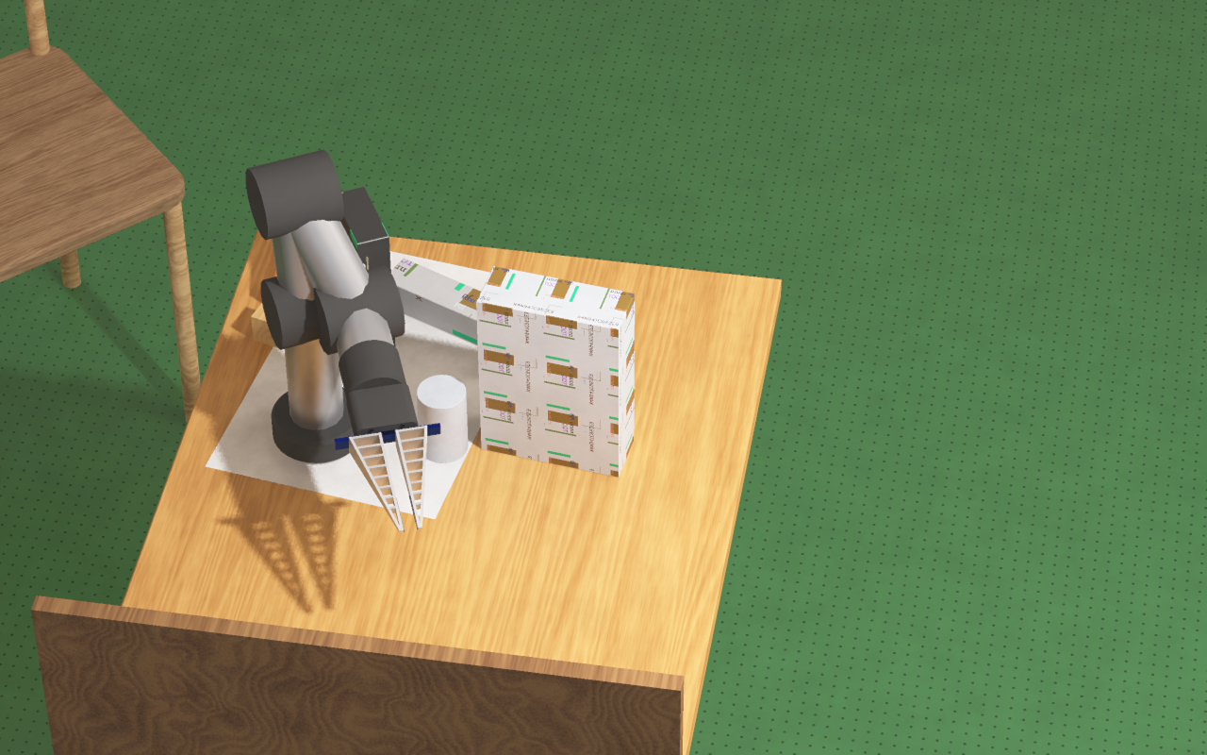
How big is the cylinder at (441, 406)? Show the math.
Physical size ≈ 10.1 cm
Edges: (440, 375), (444, 462)
Size in the image = √((444 - 440)² + (462 - 375)²) = 87 px
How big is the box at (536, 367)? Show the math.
Physical size ≈ 17.6 cm
Edges: (478, 356), (633, 386)
Size in the image = √((633 - 478)² + (386 - 356)²) = 158 px
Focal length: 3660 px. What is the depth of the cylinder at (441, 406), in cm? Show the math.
Distance = focal length × physical size / size in the image = 3660 × 10.1 / 87 = 424.9 cm
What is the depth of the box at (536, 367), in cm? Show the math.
Distance = focal length × physical size / size in the image = 3660 × 17.6 / 158 = 407.7 cm
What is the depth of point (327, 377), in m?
4.10
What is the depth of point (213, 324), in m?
5.65
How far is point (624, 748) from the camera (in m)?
3.67
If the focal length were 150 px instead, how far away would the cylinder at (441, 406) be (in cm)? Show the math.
Distance = focal length × physical size / size in the image = 150 × 10.1 / 87 = 17.4 cm
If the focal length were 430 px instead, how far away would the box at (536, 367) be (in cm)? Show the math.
Distance = focal length × physical size / size in the image = 430 × 17.6 / 158 = 47.9 cm
